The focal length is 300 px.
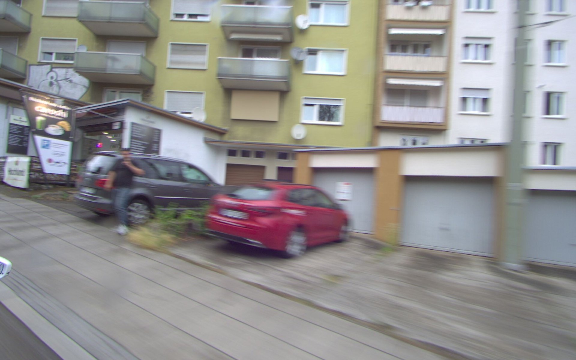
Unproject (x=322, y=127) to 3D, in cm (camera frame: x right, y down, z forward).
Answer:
(189, -329, 1674)

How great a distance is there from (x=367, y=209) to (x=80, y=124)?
14597 millimetres

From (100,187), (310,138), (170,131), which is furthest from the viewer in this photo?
(310,138)

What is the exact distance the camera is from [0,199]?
817 centimetres

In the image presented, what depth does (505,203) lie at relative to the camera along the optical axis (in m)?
7.21

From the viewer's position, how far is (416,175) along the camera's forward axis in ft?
30.3

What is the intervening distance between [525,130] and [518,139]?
26 centimetres

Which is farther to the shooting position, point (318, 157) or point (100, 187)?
point (318, 157)

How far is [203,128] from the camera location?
1605 centimetres

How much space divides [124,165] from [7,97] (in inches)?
532

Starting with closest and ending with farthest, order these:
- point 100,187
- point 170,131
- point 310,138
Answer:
point 100,187 < point 170,131 < point 310,138

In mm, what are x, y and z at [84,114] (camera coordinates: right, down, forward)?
(-8449, -2926, 12194)

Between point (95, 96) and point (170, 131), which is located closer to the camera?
point (170, 131)

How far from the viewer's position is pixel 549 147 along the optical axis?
1712 centimetres

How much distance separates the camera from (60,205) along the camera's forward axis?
26.2 feet

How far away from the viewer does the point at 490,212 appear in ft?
26.7

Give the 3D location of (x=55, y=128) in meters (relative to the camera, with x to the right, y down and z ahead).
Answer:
(-7.80, -1.91, 9.87)

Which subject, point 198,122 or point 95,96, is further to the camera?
point 95,96

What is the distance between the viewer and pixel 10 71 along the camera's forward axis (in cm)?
1709

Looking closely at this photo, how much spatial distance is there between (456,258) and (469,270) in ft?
3.65

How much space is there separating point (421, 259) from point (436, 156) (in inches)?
128

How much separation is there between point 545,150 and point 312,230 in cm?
1714

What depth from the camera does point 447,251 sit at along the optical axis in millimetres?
8360
